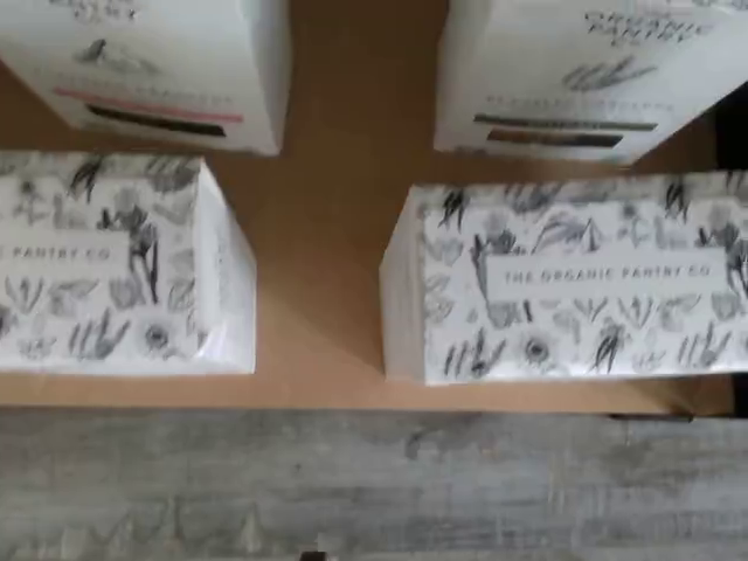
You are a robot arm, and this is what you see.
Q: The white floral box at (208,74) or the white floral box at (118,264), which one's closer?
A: The white floral box at (118,264)
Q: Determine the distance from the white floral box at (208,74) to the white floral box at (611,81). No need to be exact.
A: About 18 cm
